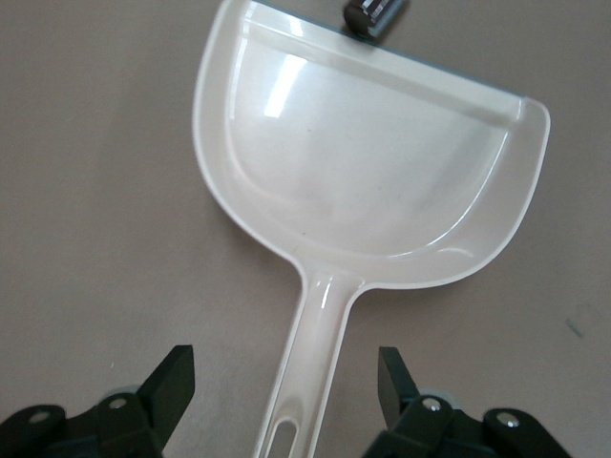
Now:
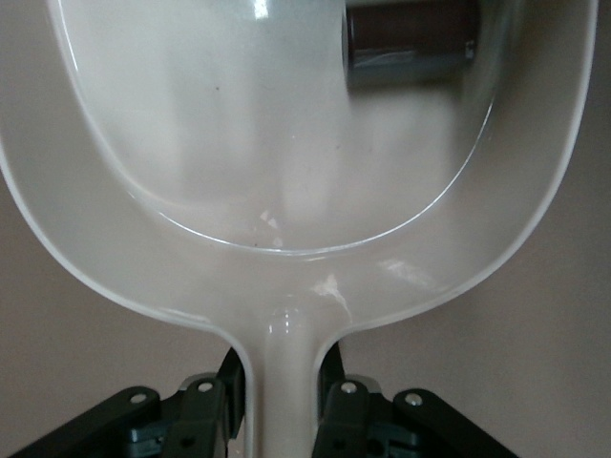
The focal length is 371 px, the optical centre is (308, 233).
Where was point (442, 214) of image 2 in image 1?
[398, 229]
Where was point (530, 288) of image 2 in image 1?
[443, 305]
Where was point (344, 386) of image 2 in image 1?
on the gripper
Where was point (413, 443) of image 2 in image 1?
on the gripper
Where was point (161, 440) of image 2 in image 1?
on the gripper
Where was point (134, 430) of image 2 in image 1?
on the gripper
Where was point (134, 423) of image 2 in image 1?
on the gripper
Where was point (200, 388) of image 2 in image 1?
on the gripper
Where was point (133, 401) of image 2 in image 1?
on the gripper
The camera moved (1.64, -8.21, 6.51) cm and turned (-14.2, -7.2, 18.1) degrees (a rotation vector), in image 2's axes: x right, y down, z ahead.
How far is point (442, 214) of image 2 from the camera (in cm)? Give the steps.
Same point in image 1: (398, 229)
Lens distortion: small
With the camera's turn undone = (398, 229) rotated by (14.2, 7.2, -18.1) degrees = (432, 96)
Disparity in y = 96 − 214 = -118 px
Pixels from centre = 96 − 233 = -137 px
Depth = (focal length × move down − pixels from centre × move ahead) ÷ disparity = (371 × (-8.21) − (-137) × 6.51) ÷ (-118) = (-3045.91 − (-891.87)) ÷ (-118) = -2154.04 ÷ (-118) = 18.3 cm
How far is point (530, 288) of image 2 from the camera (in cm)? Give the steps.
Same point in image 1: (443, 305)
Lens distortion: small
With the camera's turn undone = (443, 305) rotated by (14.2, 7.2, -18.1) degrees = (500, 160)
Disparity in y = 160 − 288 = -128 px
Pixels from centre = 160 − 233 = -73 px
Depth = (focal length × move down − pixels from centre × move ahead) ÷ disparity = (371 × (-8.21) − (-73) × 6.51) ÷ (-128) = (-3045.91 − (-475.23)) ÷ (-128) = -2570.68 ÷ (-128) = 20.1 cm
